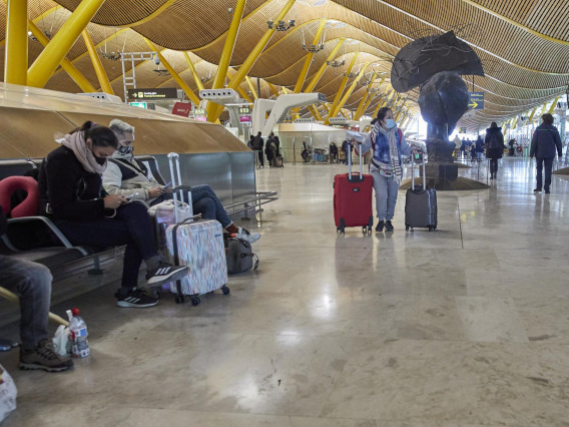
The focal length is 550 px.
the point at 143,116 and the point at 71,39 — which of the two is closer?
the point at 143,116

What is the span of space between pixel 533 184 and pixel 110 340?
43.0 ft

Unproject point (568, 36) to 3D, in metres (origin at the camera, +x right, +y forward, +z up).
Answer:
(13.65, 26.25, 8.50)

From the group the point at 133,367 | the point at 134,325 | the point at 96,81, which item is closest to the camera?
the point at 133,367

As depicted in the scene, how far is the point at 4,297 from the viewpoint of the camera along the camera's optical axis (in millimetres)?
2947

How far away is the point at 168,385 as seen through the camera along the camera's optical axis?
8.79ft

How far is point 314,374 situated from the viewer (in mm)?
2718

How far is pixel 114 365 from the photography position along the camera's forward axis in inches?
117

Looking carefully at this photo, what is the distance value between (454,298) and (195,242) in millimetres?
1920

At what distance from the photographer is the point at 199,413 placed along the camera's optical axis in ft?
7.81

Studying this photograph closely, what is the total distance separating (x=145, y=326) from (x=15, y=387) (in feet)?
3.83

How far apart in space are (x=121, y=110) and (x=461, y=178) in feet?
30.2

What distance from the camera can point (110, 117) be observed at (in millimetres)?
6635

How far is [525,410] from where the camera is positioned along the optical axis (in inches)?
89.6

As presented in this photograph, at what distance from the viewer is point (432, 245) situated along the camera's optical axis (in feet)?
20.0

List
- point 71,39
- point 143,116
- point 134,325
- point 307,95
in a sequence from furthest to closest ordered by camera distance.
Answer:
point 307,95, point 71,39, point 143,116, point 134,325

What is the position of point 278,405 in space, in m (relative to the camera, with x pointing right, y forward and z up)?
(-0.02, 2.42, -0.84)

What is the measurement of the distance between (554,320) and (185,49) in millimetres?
33218

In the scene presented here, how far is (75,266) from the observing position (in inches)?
170

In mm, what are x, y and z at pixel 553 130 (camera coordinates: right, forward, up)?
(5495, 11165, 1688)

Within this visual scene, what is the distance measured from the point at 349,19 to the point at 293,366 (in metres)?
39.8

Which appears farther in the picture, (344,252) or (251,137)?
(251,137)
